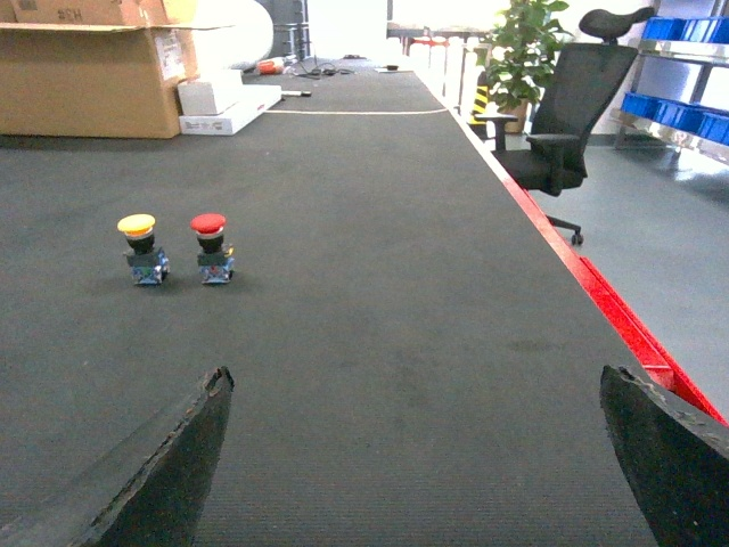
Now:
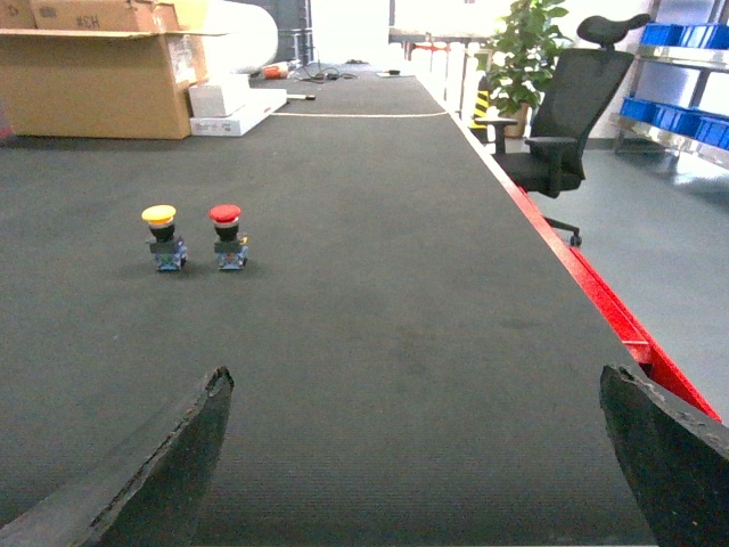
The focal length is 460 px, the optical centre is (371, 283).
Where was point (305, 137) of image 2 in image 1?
[300, 136]
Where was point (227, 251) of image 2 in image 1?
[211, 263]
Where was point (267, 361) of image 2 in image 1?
[251, 392]
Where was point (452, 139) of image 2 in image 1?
[453, 138]
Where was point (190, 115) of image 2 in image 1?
[179, 113]
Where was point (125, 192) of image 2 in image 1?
[108, 195]
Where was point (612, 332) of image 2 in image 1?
[630, 354]
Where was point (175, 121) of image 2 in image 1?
[164, 119]
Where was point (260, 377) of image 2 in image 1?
[243, 411]
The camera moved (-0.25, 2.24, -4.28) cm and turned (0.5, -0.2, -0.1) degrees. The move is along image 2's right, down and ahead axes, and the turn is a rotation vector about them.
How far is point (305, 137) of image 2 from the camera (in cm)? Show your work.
Same point in image 1: (300, 136)
Lens distortion: small
Corrected for the turn = (300, 136) rotated by (-0.5, 0.2, 0.1) degrees = (302, 140)
Parallax in x = 302 - 305 = -3 px, too small to triangulate
Depth: about 122.3 cm
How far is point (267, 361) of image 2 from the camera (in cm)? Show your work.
Same point in image 1: (251, 392)
Lens distortion: small
Corrected for the turn = (251, 392) rotated by (-0.5, 0.2, 0.1) degrees = (252, 396)
Parallax in y = 396 - 361 = 35 px
Pixels from centre = 396 - 283 = 113 px
Depth = (focal length * move down - pixels from centre * move ahead) / parallax = (460 * 2.24 - 113 * (-4.28)) / 35 = (1030.4 - (-483.64)) / 35 = 1514.04 / 35 = 43.3 cm
